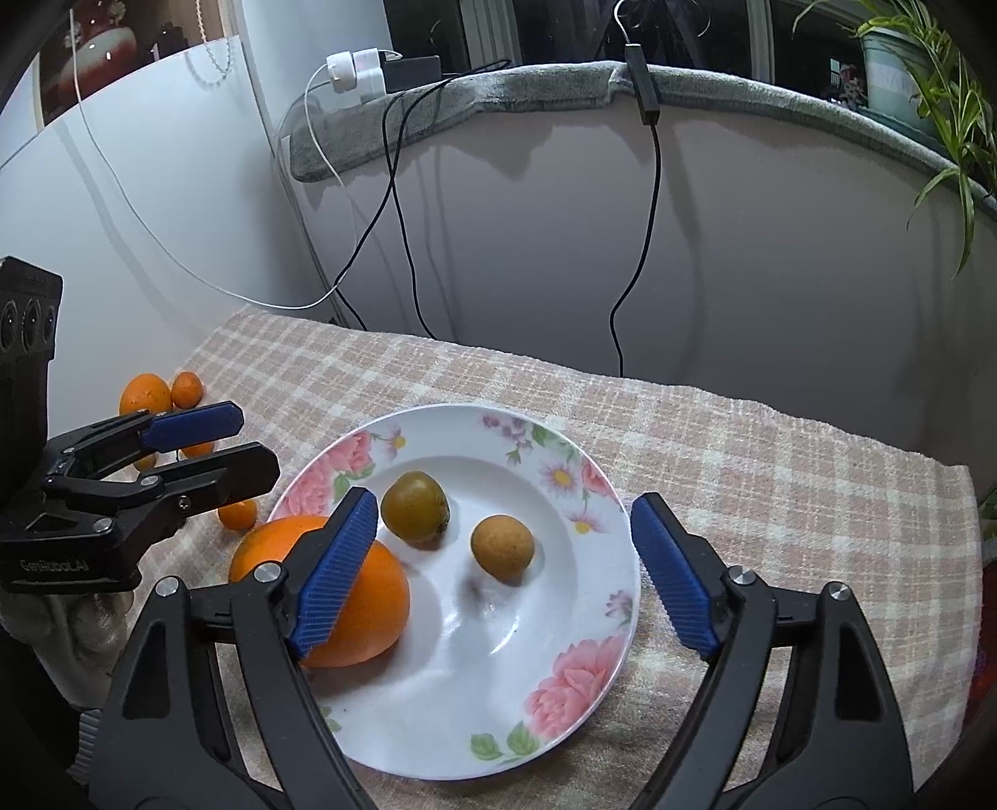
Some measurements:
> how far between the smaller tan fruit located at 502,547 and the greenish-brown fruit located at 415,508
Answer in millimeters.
The segment joining the smaller tan fruit located at 502,547 and the greenish-brown fruit located at 415,508 has a length of 44 millimeters.
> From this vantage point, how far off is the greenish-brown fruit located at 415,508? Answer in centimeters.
The camera is separated from the greenish-brown fruit located at 415,508 by 16.7 centimeters.
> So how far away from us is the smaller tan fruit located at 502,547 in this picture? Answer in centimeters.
Along the camera's viewing axis, the smaller tan fruit located at 502,547 is 15.1 centimeters out.
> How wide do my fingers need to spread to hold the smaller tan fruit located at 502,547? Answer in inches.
In reality, the smaller tan fruit located at 502,547 is 1.1 inches wide.
